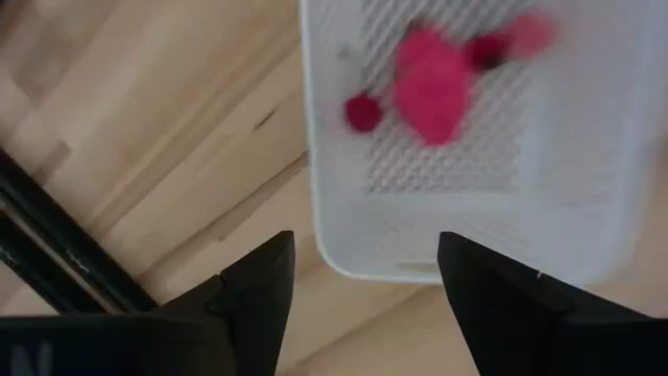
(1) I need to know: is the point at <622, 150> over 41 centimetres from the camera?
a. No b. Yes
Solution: a. No
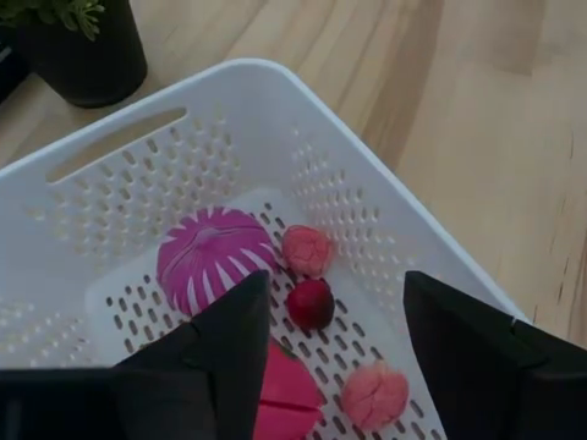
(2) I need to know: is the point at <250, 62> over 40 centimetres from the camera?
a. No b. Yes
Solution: a. No
